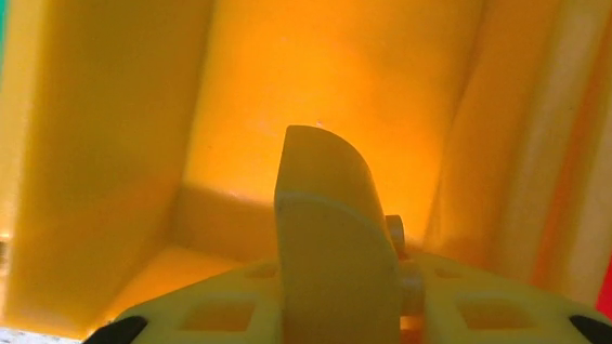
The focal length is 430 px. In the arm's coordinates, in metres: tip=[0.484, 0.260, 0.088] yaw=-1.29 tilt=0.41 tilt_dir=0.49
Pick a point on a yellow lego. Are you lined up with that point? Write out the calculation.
Yellow lego: at (325, 240)
Where the gripper would land: (354, 271)
Gap right in the image ≈ -0.003 m
Gap up in the image ≈ 0.016 m
Image right, in the arm's axes = (cos(yaw), sin(yaw)) = (cos(-1.29), sin(-1.29)) = (0.277, -0.961)
Image up, in the arm's axes = (-sin(yaw), cos(yaw)) = (0.961, 0.277)
Move = gap right * image right + gap up * image up = -0.003 * (0.277, -0.961) + 0.016 * (0.961, 0.277) = (0.015, 0.007) m
Goal = tip + move = (0.484, 0.260) + (0.015, 0.007) = (0.499, 0.267) m
Length of the move = sqrt(0.015^2 + 0.007^2) = 0.017 m
Lined up (within 0.02 m)? 0.017 < 0.02, so yes
